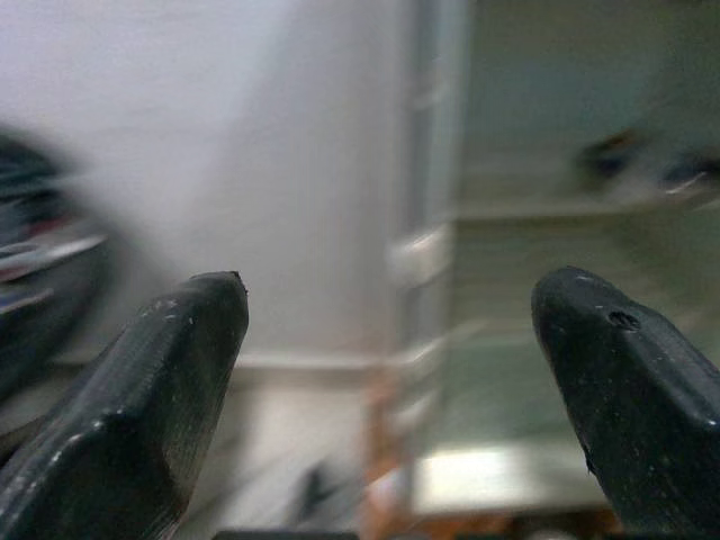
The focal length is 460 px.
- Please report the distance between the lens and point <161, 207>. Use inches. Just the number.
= 33.9
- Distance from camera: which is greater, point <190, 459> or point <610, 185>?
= point <610, 185>
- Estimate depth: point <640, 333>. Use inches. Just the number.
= 2.8
